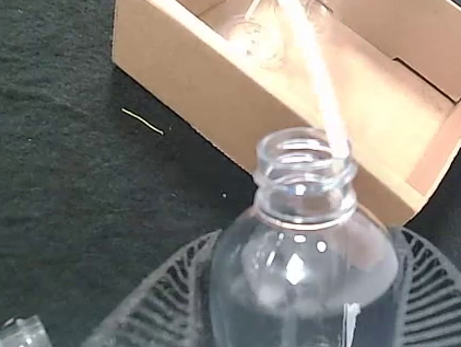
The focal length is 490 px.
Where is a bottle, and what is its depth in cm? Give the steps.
Location: (305, 268)
Edge pixels: (211, 277), (398, 277)
Size in the image = 398 - 211 = 187 px
Real size ≈ 4.0 cm
Distance = focal length * real size / size in the image = 490 * 4.0 / 187 = 10.5 cm
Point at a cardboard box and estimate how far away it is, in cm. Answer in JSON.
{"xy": [417, 66], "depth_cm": 30.7}
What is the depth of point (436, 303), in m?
0.095
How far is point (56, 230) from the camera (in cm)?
18.3
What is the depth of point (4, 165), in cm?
18.9
